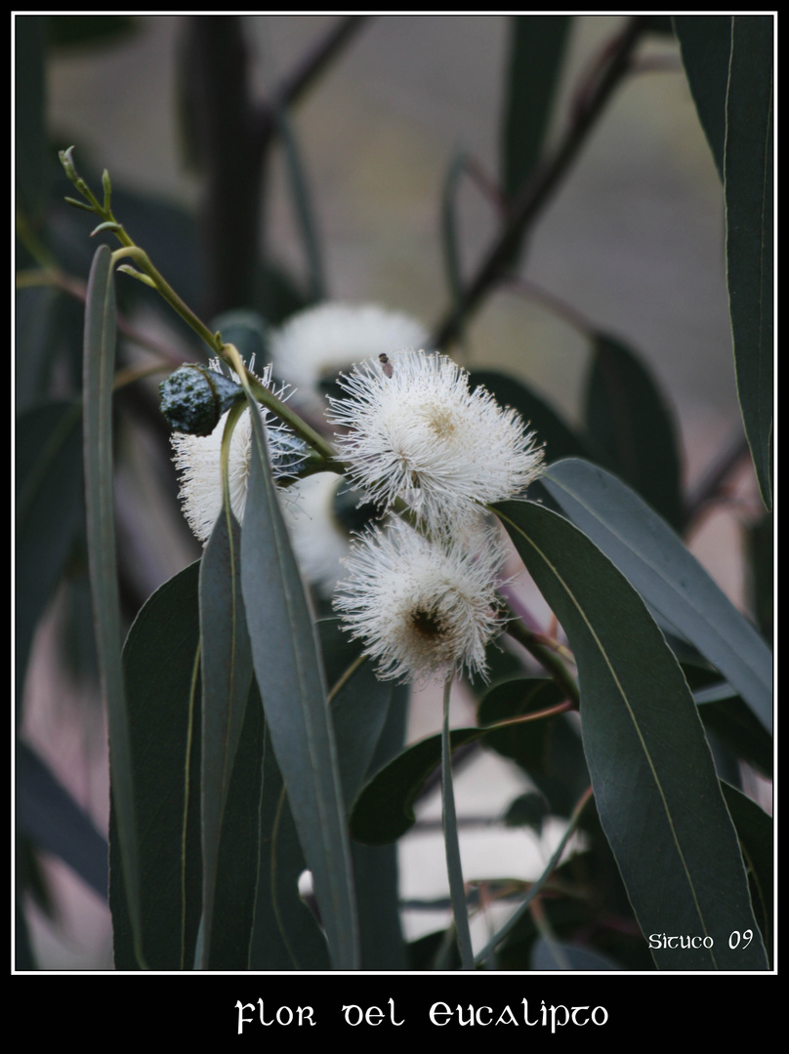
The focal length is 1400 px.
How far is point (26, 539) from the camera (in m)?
0.385
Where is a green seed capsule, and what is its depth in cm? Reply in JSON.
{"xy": [197, 398], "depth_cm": 24.2}
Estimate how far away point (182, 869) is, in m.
0.262
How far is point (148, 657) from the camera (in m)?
0.267
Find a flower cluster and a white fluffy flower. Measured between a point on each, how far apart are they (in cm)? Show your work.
Flower cluster: at (389, 472), depth ≈ 25.9 cm
White fluffy flower: at (431, 439), depth ≈ 26.0 cm
Gap in the image plane ≈ 1.0 cm
Depth gap = 26.0 - 25.9 = 0.1 cm
Distance = √(gap in the image plane² + depth gap²) = √(1.0² + 0.1²) = 1.0 cm
